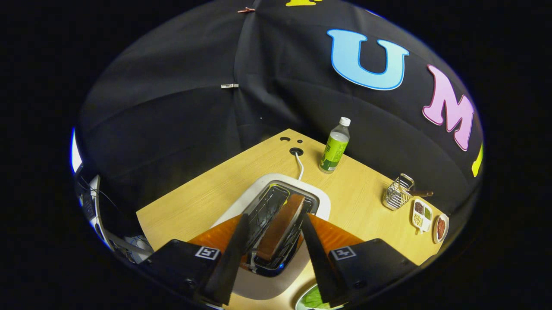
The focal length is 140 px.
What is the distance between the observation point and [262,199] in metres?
0.175

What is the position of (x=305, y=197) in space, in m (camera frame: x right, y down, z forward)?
(0.037, 0.060, 0.191)

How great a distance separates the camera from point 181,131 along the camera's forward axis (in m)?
0.532

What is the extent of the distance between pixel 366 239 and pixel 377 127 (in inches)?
17.89

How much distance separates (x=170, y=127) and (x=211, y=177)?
14.34 inches

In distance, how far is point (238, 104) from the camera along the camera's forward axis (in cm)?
71.4

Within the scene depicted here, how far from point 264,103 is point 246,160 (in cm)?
41.4

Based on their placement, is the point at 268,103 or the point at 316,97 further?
the point at 268,103

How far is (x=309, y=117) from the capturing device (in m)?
0.619

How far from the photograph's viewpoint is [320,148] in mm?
598

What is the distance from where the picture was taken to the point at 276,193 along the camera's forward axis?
18.9 centimetres

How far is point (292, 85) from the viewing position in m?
0.568

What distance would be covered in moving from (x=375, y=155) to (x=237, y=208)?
23.10 inches

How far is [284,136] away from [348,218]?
1.581 ft

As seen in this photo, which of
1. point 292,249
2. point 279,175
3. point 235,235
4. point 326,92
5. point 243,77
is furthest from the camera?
point 243,77

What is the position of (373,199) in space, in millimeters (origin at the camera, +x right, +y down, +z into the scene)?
(312, 146, 378)

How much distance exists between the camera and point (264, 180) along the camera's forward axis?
197 mm

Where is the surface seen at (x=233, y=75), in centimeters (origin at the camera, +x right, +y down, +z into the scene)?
(-24.7, -52.2, 58.8)

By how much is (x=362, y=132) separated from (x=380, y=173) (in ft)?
0.768

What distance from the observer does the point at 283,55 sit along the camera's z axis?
0.484 metres

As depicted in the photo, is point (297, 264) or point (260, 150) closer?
point (297, 264)

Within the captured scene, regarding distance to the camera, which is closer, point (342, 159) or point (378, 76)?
point (378, 76)

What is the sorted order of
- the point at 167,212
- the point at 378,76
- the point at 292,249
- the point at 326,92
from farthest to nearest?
the point at 326,92, the point at 378,76, the point at 167,212, the point at 292,249
